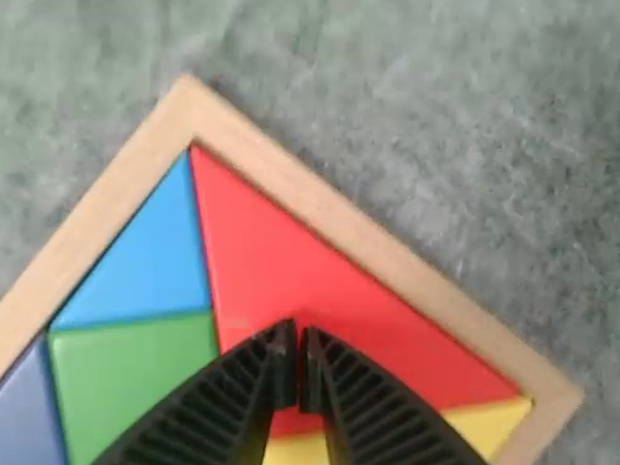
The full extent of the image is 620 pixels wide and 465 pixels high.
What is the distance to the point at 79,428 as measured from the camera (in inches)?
4.81

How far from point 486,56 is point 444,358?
0.238ft

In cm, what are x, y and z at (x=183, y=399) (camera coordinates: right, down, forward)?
(-2.2, 2.9, 9.7)

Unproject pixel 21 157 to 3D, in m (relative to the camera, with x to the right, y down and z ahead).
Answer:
(-0.064, -0.017, 0.128)

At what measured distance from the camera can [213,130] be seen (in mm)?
122

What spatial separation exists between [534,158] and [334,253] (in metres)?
0.056

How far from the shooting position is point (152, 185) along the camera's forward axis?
0.123 metres

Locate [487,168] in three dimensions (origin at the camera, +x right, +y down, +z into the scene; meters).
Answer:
(0.043, -0.016, 0.136)

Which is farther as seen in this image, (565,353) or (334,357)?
(565,353)

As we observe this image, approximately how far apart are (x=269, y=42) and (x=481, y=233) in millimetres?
68

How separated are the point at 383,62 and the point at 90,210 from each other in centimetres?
7.5

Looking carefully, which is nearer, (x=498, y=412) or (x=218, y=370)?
(x=218, y=370)

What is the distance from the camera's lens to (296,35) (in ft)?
0.430

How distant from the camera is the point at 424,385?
130 millimetres

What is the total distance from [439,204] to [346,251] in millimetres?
27

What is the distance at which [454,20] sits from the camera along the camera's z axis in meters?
0.134

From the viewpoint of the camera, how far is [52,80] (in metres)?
0.127

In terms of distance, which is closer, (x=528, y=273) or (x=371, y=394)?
(x=371, y=394)

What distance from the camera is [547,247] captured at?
0.454 feet

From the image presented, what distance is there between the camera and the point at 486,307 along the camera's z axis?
0.138 m

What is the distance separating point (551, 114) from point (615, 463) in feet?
0.302
